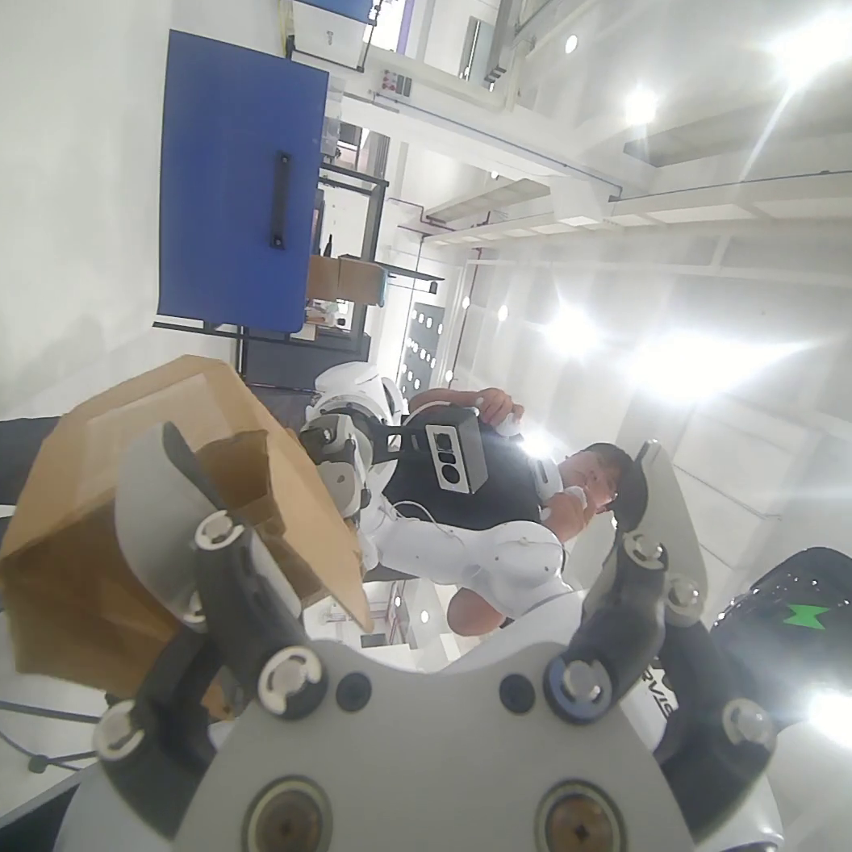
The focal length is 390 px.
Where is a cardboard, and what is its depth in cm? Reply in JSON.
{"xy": [334, 279], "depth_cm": 77.8}
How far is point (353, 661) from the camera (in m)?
0.06
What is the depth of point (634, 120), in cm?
437.2
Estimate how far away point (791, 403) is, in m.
3.75
